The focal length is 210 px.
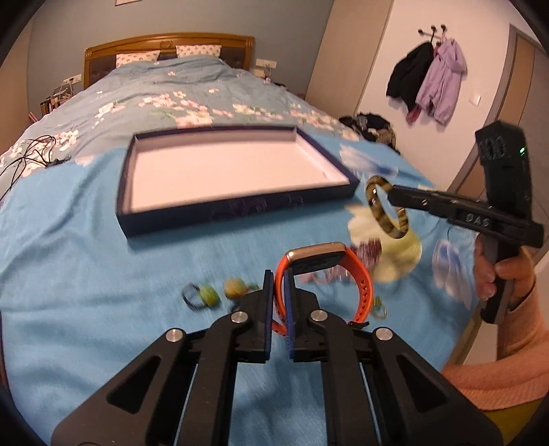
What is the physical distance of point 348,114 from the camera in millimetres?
1930

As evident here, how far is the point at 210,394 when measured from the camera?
0.124ft

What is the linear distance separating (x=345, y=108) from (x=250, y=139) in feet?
6.743

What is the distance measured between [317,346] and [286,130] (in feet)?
1.270

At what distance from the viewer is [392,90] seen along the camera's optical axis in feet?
4.279

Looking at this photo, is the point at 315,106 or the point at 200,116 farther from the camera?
the point at 315,106

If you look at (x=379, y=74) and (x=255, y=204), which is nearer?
(x=255, y=204)

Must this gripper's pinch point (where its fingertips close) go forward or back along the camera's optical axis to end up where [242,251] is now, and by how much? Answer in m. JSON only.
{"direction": "forward", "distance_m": 0.063}

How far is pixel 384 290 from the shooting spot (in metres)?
0.194

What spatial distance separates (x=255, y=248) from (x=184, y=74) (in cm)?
168.0

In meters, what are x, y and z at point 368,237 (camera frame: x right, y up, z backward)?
(0.114, -0.020, -0.247)

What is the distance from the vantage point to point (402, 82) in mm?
1158

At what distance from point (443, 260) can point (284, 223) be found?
0.843 ft

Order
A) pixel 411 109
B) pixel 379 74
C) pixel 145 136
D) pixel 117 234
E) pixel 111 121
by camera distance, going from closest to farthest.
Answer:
1. pixel 117 234
2. pixel 145 136
3. pixel 111 121
4. pixel 411 109
5. pixel 379 74

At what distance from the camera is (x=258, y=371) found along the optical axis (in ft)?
0.395

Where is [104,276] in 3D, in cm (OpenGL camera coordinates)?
(-15.0, -4.8, -13.4)

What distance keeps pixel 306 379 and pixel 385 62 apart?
222.4 centimetres

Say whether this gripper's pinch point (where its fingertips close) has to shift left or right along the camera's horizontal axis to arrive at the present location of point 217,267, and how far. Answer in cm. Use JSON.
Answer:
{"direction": "left", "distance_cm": 5.2}

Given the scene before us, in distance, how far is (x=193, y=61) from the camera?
1.335m

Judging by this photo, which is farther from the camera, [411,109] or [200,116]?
[411,109]

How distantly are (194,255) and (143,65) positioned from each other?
199.7 centimetres

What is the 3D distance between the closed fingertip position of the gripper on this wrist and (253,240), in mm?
80

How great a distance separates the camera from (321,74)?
2.086 metres

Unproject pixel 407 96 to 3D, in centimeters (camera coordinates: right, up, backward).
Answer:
(98.9, 94.8, -116.6)

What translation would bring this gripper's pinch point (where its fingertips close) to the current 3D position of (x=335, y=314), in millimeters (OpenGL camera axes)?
(51, -46, -36)

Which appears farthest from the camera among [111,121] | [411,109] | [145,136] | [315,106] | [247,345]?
[315,106]

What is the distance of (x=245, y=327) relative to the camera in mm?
72
